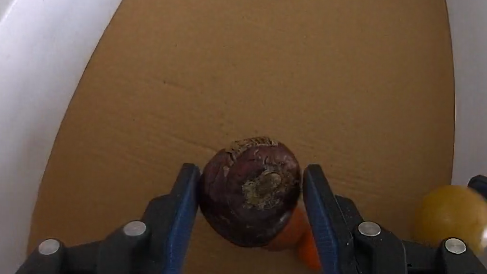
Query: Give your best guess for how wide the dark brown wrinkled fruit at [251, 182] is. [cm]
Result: About 3.6 cm
